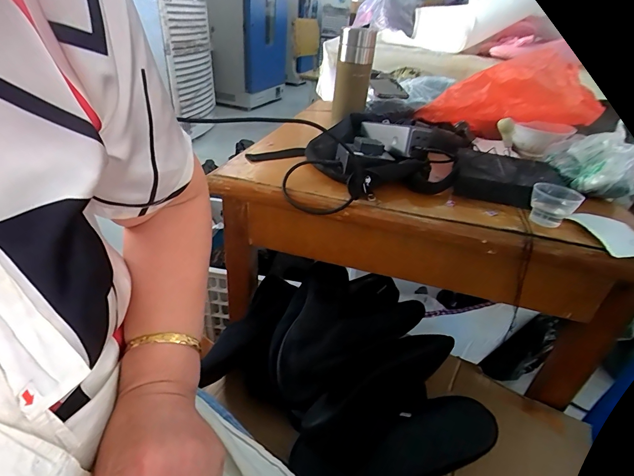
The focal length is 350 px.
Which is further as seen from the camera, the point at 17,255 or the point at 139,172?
the point at 139,172

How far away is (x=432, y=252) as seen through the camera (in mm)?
480

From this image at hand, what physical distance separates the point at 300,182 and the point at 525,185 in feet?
1.02

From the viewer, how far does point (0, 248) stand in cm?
14.1

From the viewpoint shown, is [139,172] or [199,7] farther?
[199,7]

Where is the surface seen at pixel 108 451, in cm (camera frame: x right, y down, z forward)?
(-13.4, 13.8, 22.6)

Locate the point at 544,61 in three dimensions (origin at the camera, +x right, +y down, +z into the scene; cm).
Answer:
(41.5, -32.1, 64.0)

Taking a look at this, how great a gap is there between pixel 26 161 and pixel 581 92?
813 millimetres

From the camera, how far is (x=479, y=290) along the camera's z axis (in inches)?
19.56

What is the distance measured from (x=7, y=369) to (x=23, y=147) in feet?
0.30

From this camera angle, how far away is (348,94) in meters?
0.70

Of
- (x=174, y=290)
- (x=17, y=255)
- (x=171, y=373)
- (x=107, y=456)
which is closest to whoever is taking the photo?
(x=17, y=255)

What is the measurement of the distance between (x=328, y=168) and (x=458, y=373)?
407 mm

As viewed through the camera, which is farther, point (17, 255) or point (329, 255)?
point (329, 255)

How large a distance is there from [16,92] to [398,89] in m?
0.88

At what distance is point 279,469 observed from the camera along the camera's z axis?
0.33 meters

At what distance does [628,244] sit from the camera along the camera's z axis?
43.6cm

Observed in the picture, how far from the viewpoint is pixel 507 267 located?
453mm

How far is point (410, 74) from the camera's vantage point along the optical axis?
2.847ft

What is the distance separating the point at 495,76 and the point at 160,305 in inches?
26.52

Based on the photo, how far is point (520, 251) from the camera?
0.44 meters

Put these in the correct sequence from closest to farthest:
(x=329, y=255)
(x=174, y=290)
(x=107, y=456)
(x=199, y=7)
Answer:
(x=107, y=456) → (x=174, y=290) → (x=329, y=255) → (x=199, y=7)

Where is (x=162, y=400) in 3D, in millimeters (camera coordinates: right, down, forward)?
(-114, 119, 258)
